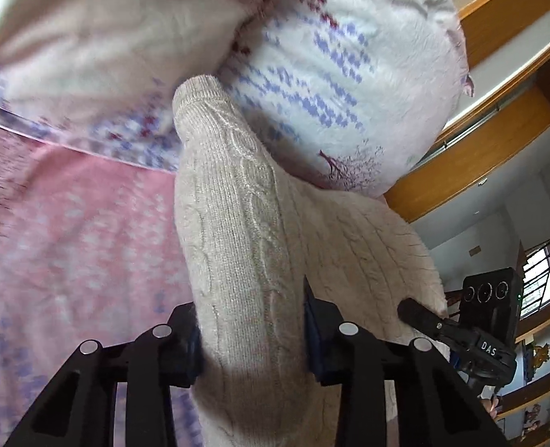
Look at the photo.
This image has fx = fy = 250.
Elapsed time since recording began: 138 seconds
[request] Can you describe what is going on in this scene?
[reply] Black gripper fingers are at a bunched-up beige knit garment above a bed. The bed has a pink floral sheet and pillows with purple and blue floral prints. Wooden edges and part of a robot arm can be seen on the right.
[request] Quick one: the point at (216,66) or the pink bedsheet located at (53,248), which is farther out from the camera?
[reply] The point at (216,66), I'd say.
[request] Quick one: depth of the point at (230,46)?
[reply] That's 162 mm.
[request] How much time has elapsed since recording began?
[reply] 138 seconds
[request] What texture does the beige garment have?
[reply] It has a knitted texture with raised, cable-like lines.
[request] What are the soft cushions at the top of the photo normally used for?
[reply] They are pillows, normally used to rest the head on while sleeping.
